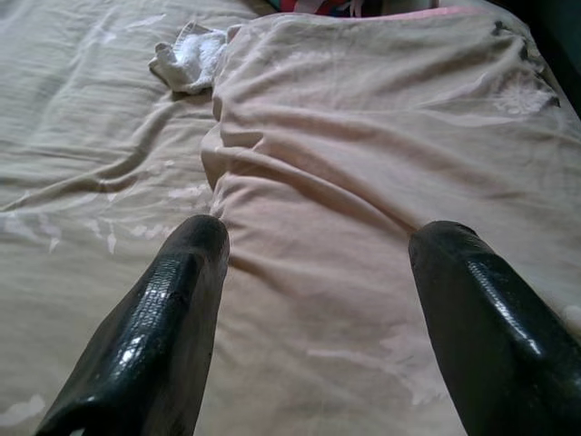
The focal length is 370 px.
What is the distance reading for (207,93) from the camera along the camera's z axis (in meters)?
0.53

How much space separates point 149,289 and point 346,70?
394 mm

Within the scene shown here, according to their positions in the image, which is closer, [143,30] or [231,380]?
[231,380]

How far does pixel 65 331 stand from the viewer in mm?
317

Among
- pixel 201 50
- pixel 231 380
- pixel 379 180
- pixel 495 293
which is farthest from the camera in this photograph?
pixel 201 50

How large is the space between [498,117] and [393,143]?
0.380 feet

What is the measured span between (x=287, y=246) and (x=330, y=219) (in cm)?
4.1

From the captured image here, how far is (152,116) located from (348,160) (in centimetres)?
32.2

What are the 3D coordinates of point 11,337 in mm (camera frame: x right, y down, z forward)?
(-244, 102, 311)

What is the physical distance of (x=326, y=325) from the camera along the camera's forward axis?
232 mm

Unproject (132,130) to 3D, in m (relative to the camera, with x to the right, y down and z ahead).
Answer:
(-0.216, -0.116, 0.483)

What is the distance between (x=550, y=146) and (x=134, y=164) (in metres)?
0.45

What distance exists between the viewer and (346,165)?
0.30 metres

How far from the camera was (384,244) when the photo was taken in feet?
0.87

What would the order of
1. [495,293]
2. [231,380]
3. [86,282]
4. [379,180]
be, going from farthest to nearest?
[86,282] > [379,180] > [231,380] > [495,293]

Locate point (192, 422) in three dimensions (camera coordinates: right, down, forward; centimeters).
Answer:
(-2.0, 4.0, 7.1)

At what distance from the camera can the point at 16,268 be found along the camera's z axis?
1.153ft

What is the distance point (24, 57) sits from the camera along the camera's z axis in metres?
0.54

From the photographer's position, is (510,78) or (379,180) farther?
(510,78)

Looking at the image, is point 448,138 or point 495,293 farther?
point 448,138

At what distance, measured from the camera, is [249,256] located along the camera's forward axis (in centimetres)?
26.6

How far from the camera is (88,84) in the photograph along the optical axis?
1.722 ft

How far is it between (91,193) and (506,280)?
17.46 inches
